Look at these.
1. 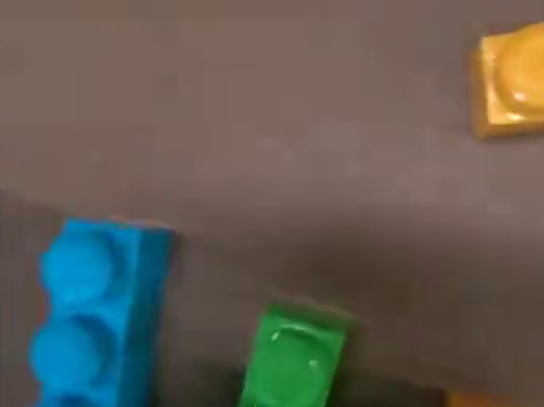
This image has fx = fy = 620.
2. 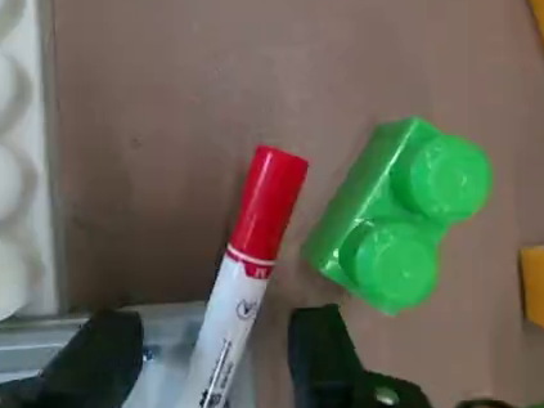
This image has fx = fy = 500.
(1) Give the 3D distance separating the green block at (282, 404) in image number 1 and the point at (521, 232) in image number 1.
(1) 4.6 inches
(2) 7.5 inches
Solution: 1
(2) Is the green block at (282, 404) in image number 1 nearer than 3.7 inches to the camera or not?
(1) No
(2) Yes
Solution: 1
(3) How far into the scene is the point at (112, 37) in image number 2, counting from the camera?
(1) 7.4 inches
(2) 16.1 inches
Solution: 1
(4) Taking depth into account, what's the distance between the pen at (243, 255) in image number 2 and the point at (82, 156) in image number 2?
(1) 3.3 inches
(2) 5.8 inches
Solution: 1
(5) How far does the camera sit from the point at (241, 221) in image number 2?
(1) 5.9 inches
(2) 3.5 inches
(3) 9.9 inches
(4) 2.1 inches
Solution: 1
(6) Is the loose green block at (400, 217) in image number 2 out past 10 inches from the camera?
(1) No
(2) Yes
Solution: 1
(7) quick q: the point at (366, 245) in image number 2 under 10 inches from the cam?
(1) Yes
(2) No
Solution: 1
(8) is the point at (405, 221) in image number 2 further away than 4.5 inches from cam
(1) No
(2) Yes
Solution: 2
